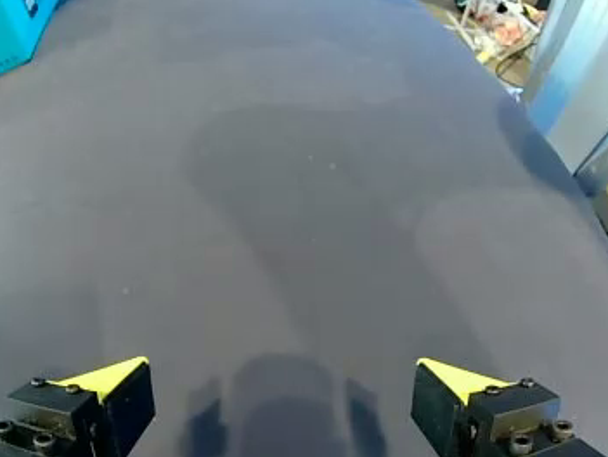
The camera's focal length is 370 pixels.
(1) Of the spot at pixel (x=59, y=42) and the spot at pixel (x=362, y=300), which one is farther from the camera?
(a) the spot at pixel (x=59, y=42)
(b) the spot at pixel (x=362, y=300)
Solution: a
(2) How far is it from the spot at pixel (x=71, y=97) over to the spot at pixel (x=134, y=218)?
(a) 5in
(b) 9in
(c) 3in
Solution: b
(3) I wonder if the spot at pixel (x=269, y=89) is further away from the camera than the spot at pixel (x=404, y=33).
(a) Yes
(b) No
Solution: b
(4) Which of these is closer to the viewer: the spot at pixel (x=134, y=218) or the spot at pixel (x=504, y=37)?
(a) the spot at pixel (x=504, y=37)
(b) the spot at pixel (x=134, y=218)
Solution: b
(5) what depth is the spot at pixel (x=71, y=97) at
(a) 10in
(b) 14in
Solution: b
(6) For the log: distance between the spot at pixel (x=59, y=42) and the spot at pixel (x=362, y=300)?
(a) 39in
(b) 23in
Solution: b
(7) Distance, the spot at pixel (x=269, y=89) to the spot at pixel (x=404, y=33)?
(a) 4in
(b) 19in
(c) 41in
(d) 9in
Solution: d
